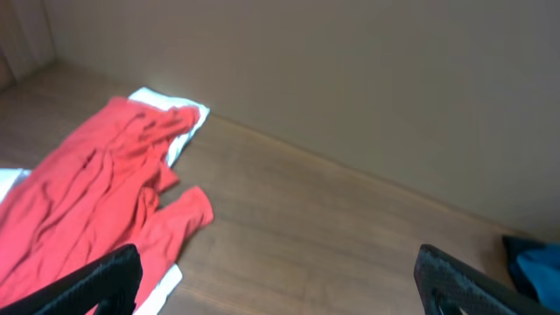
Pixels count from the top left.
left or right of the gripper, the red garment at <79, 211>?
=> Left
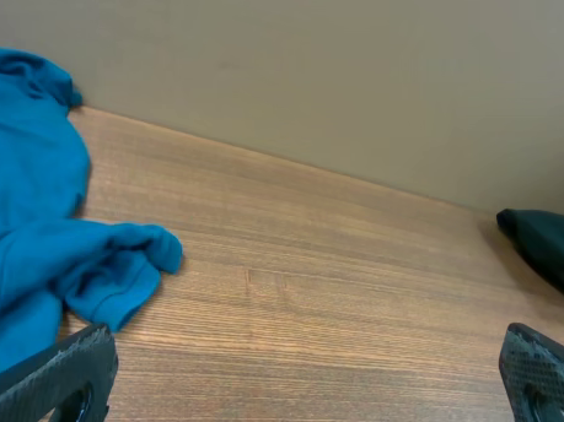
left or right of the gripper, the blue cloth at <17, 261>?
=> Left
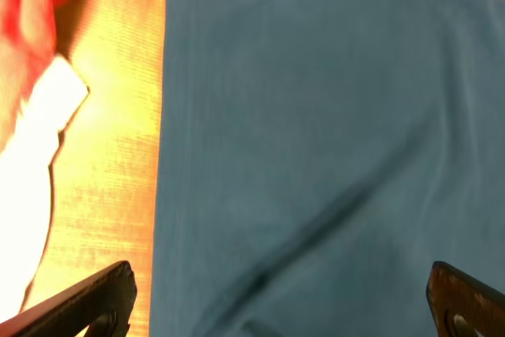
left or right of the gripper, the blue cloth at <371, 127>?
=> Right
